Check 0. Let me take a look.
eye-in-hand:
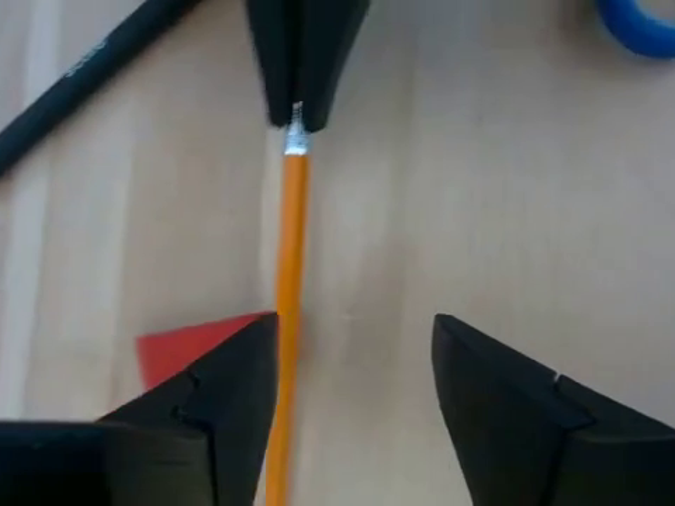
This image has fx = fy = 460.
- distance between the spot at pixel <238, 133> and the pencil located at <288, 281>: 0.054 meters
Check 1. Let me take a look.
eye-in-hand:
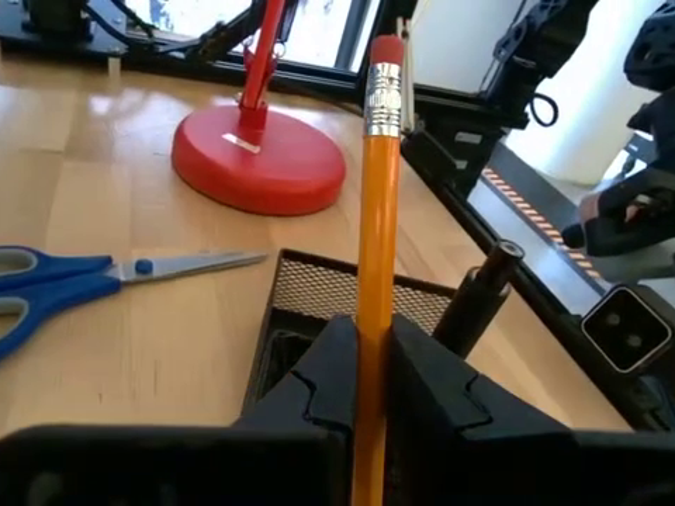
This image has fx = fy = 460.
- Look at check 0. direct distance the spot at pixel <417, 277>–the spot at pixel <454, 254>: 0.013 meters
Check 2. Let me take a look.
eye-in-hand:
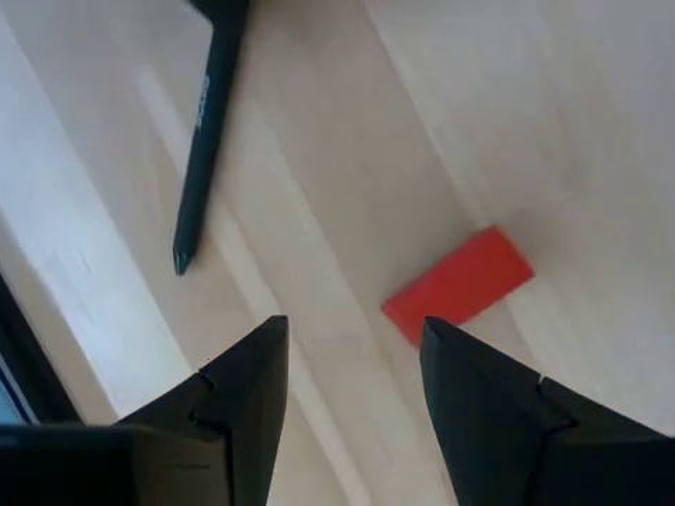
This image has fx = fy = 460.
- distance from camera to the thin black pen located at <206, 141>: 0.169 meters
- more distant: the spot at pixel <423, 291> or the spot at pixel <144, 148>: The spot at pixel <144, 148>
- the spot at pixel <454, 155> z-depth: 0.143 meters
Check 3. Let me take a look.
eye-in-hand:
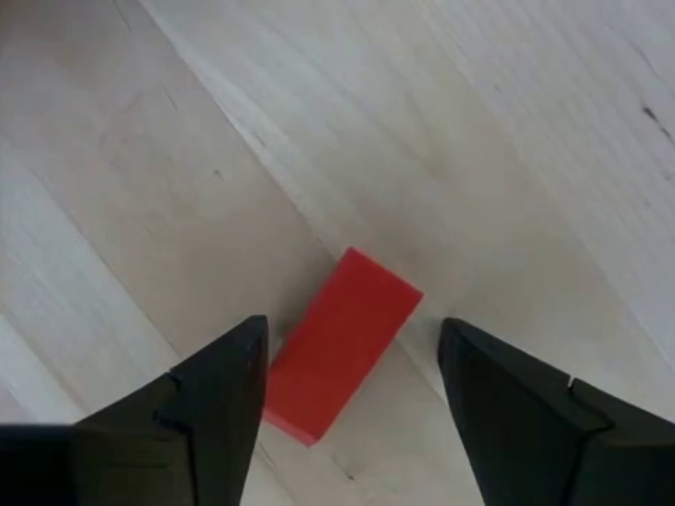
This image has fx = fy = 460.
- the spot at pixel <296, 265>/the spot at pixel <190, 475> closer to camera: The spot at pixel <190, 475>
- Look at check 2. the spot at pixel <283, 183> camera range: 0.167 meters
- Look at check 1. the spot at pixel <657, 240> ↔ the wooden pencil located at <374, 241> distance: 0.426 meters
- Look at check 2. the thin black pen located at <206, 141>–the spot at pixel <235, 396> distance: 0.127 meters
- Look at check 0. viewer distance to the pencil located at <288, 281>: 0.140 meters
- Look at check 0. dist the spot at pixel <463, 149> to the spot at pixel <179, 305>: 0.105 meters
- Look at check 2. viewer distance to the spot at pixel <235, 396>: 0.064 meters
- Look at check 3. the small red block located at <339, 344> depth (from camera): 0.104 meters
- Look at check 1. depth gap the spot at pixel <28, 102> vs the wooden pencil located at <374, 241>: 0.273 meters
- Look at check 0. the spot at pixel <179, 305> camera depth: 0.149 meters
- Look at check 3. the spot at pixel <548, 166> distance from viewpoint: 0.101 meters
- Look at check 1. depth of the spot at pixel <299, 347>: 0.240 meters
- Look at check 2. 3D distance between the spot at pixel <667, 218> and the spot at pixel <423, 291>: 0.070 meters
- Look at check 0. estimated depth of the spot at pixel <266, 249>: 0.148 meters
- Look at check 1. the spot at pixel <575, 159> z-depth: 2.430 meters
